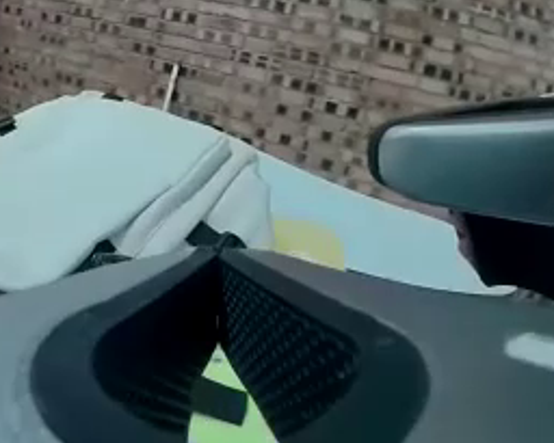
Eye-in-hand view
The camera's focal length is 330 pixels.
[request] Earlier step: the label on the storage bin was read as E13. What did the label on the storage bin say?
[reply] E13
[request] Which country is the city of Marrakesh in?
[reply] Marrakesh is in Morocco.
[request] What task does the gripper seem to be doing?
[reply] Handling pale fabric
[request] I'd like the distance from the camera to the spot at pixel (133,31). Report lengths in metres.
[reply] 1.18 m.
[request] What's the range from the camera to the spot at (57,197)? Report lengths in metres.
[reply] 0.26 m.
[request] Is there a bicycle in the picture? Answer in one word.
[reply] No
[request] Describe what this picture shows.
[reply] A dark gripper is over a pale surface with folded whitish cloth-like material and a yellow patch, with a brown patterned surface of small dark squares beyond it.
